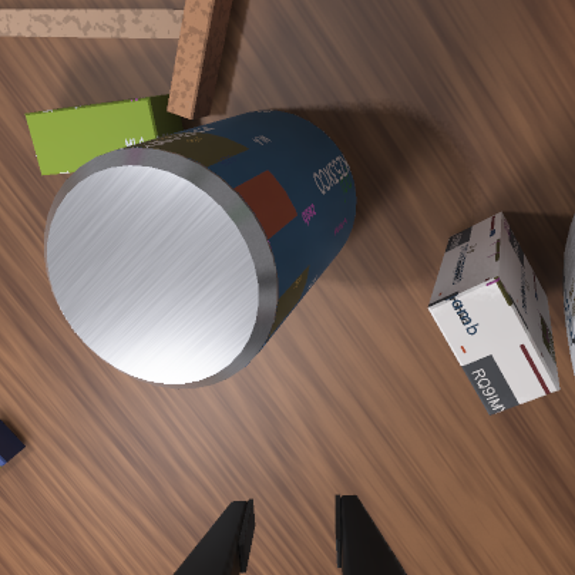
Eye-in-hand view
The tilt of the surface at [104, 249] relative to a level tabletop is 0°.
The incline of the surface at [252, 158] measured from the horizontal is 90°.
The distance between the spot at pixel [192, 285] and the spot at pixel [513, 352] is 9.8cm.
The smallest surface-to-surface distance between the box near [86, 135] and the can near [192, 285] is 0.7cm.
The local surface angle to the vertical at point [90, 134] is 90°.
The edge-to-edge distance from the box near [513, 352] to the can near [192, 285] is 4.0cm.
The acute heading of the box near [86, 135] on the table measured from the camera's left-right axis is 9°.
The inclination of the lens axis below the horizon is 62°.
